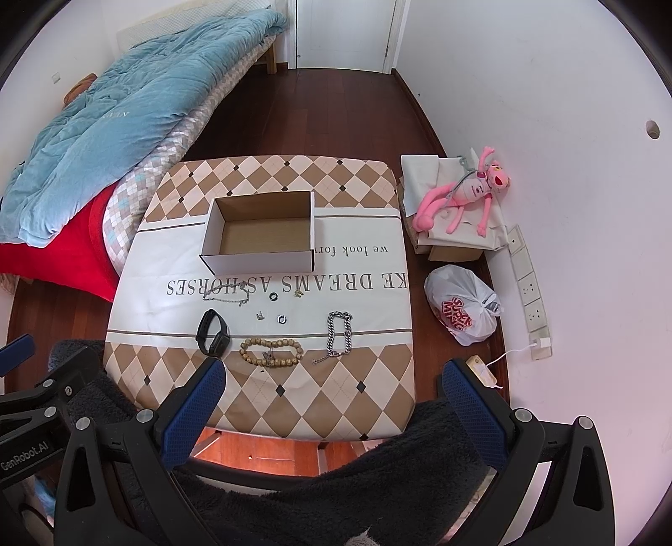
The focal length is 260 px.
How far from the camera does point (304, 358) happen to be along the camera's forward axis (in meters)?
0.380

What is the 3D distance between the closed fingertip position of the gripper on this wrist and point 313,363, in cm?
26.2

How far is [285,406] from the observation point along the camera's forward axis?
34.9cm

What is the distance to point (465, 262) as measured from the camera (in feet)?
3.062

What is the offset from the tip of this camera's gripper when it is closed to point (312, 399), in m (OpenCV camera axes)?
(-0.032, 0.131, 0.227)

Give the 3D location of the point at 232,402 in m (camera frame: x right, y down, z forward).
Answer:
(-0.152, 0.177, 0.344)

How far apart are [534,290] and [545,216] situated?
9.00 inches

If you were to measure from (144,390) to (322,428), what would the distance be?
309 millimetres

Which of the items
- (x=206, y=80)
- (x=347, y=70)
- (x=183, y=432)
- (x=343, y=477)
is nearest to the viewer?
(x=183, y=432)

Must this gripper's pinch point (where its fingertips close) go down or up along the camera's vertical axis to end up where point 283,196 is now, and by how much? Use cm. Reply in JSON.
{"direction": "up", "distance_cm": 19.0}

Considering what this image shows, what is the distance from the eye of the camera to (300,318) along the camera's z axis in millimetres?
404

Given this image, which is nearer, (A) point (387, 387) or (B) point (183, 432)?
(B) point (183, 432)

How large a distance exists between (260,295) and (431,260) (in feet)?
2.496

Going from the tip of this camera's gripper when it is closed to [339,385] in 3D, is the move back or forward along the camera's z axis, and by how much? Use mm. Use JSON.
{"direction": "forward", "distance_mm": 238}

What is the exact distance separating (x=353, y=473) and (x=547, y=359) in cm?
65.7

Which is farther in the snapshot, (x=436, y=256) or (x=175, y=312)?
(x=436, y=256)

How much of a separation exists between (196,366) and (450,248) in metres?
0.820

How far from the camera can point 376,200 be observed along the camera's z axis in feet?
1.670

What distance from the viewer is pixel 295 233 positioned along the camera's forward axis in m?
0.462

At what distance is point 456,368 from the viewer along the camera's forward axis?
96mm

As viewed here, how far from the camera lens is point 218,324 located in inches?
15.38

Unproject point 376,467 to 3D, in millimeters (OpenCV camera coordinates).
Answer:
(59, 247, 287)

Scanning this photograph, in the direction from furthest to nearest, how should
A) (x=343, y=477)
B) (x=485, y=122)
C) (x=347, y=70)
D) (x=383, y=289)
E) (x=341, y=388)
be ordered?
(x=347, y=70) > (x=485, y=122) > (x=383, y=289) > (x=341, y=388) > (x=343, y=477)

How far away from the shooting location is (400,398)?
0.364 metres

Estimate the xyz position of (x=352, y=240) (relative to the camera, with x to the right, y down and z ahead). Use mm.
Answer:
(35, -83, 467)

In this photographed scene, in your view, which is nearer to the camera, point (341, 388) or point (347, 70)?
point (341, 388)

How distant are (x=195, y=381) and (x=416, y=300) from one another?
2.927 feet
